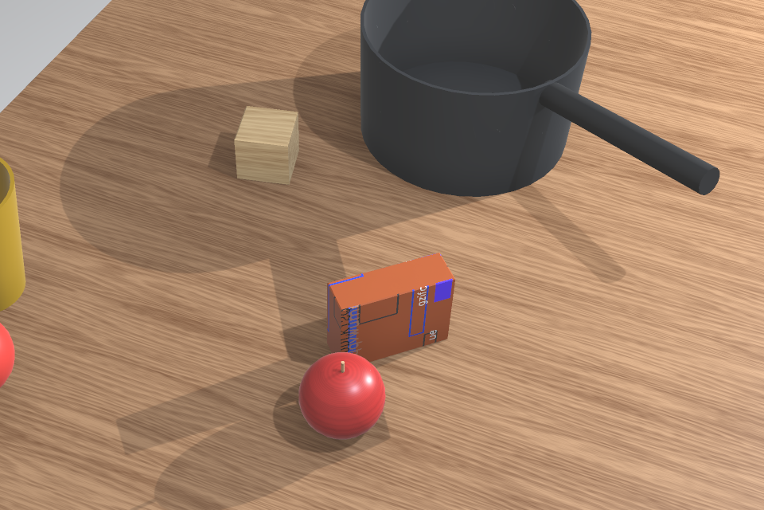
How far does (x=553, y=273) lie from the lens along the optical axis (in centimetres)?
89.0

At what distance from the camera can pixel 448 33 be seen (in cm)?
105.1

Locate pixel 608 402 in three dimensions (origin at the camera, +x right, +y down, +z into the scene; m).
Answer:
(0.169, 0.110, 0.802)

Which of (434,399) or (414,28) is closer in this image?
(434,399)

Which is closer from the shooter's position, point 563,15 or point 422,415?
point 422,415

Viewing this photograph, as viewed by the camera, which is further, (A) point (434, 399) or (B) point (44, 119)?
(B) point (44, 119)

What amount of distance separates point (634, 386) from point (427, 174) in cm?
26.0

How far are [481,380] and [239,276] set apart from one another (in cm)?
21.5

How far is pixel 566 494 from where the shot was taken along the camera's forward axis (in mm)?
748

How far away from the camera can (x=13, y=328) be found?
82.9 centimetres

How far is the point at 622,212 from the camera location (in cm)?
94.3

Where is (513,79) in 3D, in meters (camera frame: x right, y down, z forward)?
(0.130, -0.173, 1.060)

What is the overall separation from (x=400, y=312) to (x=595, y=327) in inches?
6.60

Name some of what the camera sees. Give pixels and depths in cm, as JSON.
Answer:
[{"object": "block", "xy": [267, 145], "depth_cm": 91.9}]

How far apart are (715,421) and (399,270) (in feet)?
0.848

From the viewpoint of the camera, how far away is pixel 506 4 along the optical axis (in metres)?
1.021

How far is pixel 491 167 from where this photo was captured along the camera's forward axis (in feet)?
3.034

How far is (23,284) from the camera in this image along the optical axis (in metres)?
0.851
